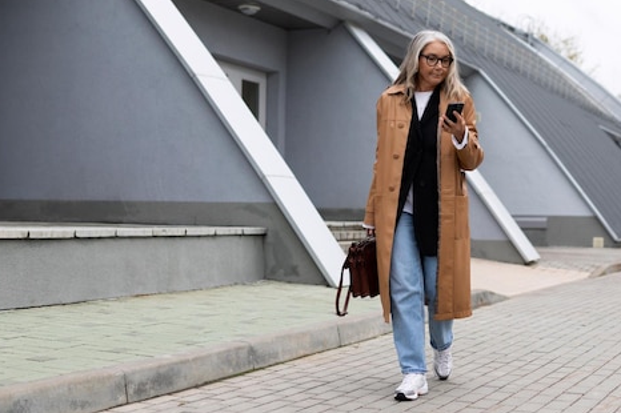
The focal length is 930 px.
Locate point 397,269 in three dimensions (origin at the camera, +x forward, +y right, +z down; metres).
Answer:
(5.33, 0.50, 0.36)

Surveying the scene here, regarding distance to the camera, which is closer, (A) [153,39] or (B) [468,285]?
(B) [468,285]

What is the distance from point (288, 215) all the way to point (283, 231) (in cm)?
27

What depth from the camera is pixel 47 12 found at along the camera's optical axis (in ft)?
34.3

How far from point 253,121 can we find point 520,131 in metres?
12.3

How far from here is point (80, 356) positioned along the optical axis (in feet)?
17.8

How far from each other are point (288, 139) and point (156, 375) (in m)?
11.1

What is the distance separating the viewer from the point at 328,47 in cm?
1589

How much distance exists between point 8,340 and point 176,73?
460cm

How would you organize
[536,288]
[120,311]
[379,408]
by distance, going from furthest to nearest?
[536,288], [120,311], [379,408]

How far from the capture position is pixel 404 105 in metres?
5.43

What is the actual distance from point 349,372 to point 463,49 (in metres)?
17.2

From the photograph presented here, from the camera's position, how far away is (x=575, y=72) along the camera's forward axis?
134ft

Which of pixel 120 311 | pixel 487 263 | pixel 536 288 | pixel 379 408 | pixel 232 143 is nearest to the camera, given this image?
pixel 379 408

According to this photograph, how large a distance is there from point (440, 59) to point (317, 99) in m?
10.6

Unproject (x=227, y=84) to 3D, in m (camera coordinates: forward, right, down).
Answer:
(10.20, -0.91, -1.34)

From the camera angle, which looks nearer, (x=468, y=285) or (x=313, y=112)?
(x=468, y=285)

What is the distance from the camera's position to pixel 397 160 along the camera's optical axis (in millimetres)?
5322

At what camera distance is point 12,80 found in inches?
418

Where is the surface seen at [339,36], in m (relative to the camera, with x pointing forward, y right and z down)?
(15.81, 0.49, -2.90)

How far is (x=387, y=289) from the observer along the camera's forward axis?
5.33 metres

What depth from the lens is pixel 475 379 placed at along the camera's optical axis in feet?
19.6

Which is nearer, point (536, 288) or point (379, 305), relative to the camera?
point (379, 305)
